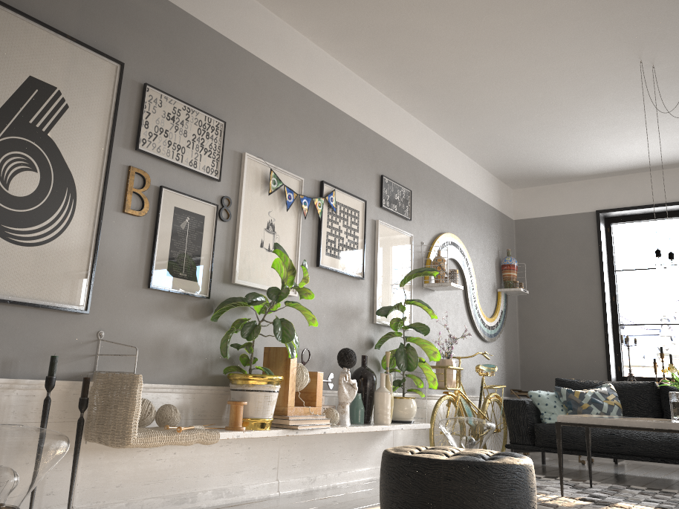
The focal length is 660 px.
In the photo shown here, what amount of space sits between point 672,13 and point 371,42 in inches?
76.8

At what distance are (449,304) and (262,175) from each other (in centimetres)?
277

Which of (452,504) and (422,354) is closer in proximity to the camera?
(452,504)

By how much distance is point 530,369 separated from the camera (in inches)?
294

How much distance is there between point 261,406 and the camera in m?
3.47

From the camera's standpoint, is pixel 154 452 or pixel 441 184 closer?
pixel 154 452

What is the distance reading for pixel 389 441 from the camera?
5.07 meters

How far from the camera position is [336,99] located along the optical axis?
4828 millimetres

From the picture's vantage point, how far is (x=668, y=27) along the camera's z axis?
428 centimetres

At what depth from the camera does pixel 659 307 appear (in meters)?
35.2

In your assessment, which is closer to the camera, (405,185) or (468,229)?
(405,185)

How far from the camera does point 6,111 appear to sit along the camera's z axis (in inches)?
105

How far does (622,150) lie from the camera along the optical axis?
6512 mm

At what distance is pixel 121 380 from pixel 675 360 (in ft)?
120

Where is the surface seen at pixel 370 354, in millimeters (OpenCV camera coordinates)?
(227, 732, 4949)

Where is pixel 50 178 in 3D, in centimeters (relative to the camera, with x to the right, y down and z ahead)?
(-126, -33, 283)

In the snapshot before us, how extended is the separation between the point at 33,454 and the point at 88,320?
0.83m

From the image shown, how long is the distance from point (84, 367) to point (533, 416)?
410 centimetres

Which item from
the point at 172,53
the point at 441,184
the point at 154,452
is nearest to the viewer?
the point at 154,452

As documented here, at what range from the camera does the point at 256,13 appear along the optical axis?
4122 millimetres

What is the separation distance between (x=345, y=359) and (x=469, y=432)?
4.46ft

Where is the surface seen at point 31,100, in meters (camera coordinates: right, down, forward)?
(-1.33, -0.66, 2.77)

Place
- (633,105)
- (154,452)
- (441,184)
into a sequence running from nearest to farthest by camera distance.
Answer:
(154,452) → (633,105) → (441,184)
